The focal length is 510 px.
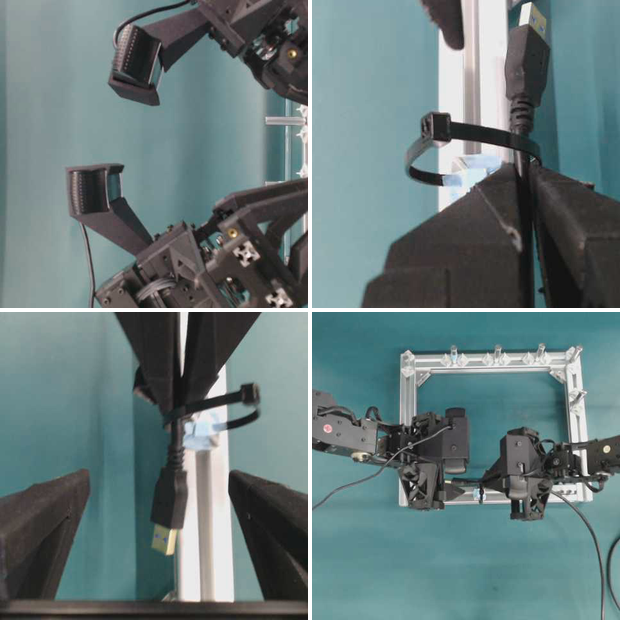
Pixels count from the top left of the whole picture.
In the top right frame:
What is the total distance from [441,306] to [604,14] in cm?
21.0

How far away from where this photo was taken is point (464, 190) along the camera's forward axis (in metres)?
0.187

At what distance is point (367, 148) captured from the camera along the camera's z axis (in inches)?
9.08

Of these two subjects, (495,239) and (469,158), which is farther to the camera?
(469,158)

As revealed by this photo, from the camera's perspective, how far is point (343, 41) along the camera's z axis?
0.246 metres

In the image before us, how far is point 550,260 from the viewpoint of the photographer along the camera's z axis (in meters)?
0.112

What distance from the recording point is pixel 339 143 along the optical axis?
23.2 cm

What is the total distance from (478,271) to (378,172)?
16.1 cm

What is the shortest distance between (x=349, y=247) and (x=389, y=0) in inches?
4.75

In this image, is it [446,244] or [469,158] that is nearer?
[446,244]

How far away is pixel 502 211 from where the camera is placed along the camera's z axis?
9.9 centimetres

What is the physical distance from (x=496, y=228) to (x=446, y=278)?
0.020m

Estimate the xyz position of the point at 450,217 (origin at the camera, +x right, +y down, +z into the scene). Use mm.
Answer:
(-3, 12, 96)

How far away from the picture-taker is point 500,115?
8.13 inches

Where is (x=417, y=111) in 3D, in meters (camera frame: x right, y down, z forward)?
(-0.022, -0.020, 0.234)

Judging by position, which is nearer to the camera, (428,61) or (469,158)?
(469,158)

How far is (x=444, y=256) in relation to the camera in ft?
0.249

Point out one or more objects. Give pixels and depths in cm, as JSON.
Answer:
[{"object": "plug", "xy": [528, 54], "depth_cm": 16.7}]
